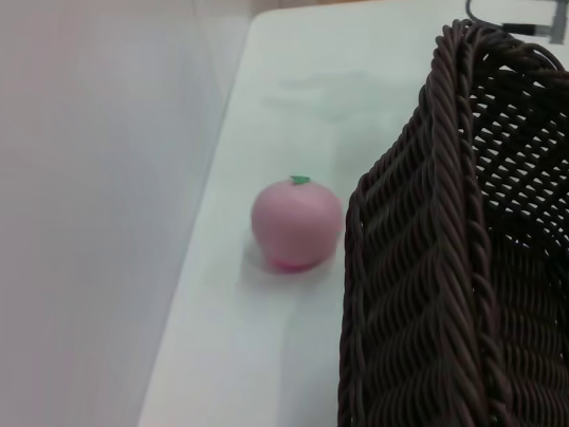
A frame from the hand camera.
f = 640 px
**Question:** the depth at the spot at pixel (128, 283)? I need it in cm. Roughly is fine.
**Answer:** Approximately 38 centimeters.

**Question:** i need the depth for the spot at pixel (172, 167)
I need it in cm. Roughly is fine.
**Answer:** Approximately 47 centimeters.

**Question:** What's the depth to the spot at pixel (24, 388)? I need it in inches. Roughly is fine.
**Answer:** Approximately 11 inches.

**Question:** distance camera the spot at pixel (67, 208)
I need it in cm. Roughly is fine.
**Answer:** Approximately 32 centimeters.

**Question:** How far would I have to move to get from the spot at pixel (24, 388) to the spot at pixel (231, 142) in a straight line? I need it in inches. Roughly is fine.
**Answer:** Approximately 13 inches.

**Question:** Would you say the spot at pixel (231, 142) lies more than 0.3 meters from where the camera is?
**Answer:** Yes.

